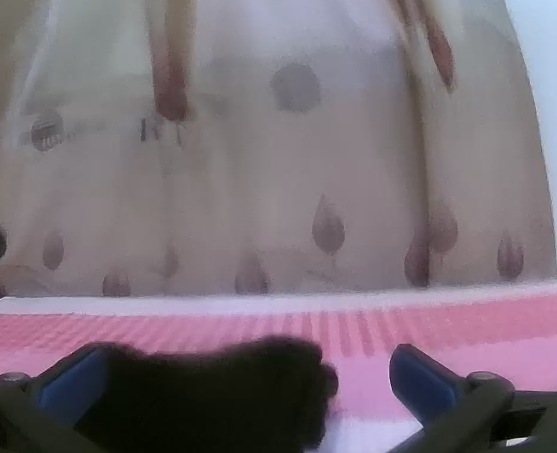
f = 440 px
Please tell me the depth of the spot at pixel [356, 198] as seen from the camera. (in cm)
Maybe 69 centimeters.
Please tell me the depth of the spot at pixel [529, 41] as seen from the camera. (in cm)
Maybe 60 centimeters.
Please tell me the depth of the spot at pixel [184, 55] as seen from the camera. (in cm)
Maybe 67 centimeters.
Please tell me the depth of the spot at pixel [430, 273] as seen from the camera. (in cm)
Maybe 68 centimeters.
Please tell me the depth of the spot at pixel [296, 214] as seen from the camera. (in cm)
Maybe 71 centimeters.
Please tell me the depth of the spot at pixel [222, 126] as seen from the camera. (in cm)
Maybe 69 centimeters.
